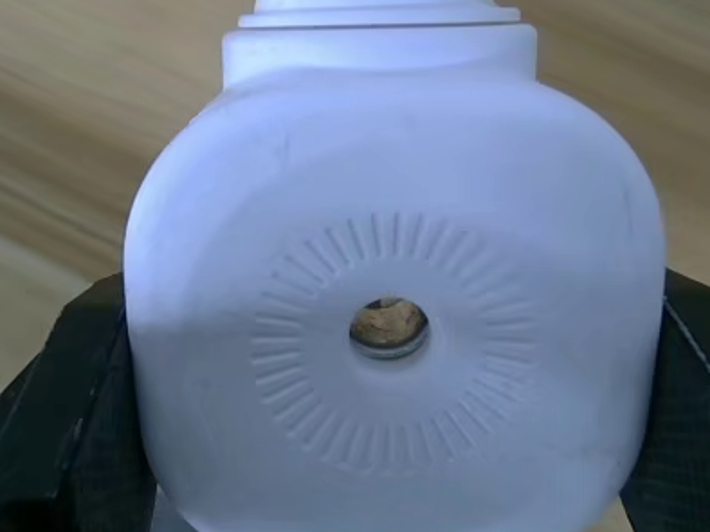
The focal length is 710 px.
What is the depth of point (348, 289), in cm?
7.2
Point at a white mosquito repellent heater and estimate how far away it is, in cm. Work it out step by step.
Position in the image: (395, 251)
Edge pixels: (152, 170), (644, 170)
Size in pixels = 644 − 152 = 492 px
Real size ≈ 5.1 cm
Depth = focal length × real size / size in pixels = 710 × 5.1 / 492 = 7.4 cm
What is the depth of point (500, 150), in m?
0.07
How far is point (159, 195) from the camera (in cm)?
7.2
